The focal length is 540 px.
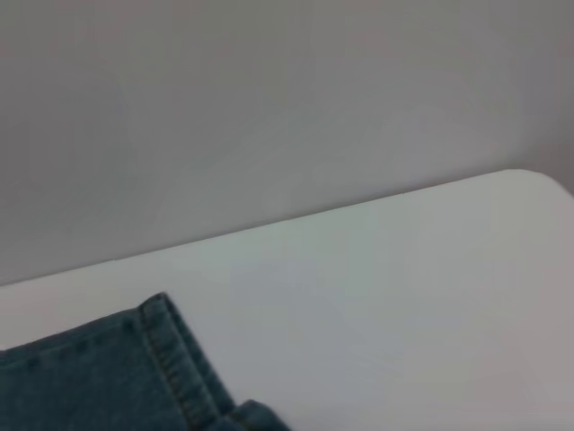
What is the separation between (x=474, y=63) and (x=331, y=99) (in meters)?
0.097

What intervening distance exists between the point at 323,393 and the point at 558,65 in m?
0.267

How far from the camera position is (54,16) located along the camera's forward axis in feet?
0.891

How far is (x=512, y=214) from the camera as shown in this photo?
0.379 meters

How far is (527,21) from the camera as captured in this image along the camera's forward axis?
0.339 meters

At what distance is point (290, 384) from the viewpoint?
29.1cm

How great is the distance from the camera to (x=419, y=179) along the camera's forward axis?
407mm

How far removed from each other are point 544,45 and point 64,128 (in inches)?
11.87

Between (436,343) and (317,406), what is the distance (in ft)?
0.249

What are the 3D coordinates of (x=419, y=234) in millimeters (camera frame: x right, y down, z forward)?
(90, 13, 371)

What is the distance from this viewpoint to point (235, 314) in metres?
0.332

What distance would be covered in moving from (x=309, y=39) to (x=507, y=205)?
0.187m

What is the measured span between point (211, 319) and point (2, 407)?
0.119 meters

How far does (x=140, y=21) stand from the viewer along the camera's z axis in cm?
28.3

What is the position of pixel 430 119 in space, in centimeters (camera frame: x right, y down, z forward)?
(9.8, -6.5, 37.2)

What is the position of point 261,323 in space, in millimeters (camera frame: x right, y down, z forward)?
(-15, 65, 324)

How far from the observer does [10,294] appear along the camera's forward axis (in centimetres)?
36.2

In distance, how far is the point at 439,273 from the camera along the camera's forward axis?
1.124ft
